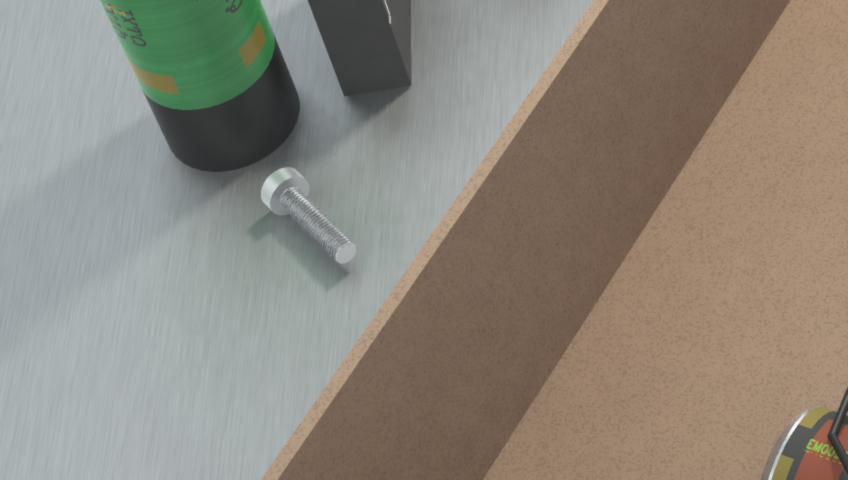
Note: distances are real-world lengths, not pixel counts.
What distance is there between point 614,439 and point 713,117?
0.156m

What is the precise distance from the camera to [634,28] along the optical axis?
2.901ft

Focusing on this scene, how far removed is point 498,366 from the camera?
87.0cm

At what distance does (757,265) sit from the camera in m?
0.919

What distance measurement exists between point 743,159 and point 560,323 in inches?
4.33

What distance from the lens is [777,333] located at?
897 millimetres

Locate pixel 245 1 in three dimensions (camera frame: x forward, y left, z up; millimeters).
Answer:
(968, 72, 96)

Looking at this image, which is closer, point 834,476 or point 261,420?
point 834,476

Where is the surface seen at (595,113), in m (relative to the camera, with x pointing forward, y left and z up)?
(0.877, -0.062, 0.046)

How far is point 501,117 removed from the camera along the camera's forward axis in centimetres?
100.1

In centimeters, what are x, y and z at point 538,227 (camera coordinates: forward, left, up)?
(86.5, -4.1, 0.4)

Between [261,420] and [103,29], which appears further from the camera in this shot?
[103,29]

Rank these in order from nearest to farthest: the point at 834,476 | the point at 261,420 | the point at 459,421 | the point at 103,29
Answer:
1. the point at 834,476
2. the point at 459,421
3. the point at 261,420
4. the point at 103,29

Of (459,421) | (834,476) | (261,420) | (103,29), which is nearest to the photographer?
(834,476)

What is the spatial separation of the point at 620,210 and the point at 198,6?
18.4cm

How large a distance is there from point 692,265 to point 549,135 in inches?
4.17

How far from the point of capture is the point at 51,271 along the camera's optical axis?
3.296 feet

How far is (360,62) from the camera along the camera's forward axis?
1012 mm

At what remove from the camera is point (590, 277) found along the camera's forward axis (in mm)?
914

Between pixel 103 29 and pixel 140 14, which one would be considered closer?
pixel 140 14

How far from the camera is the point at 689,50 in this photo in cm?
93.1

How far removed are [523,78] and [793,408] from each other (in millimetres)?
210
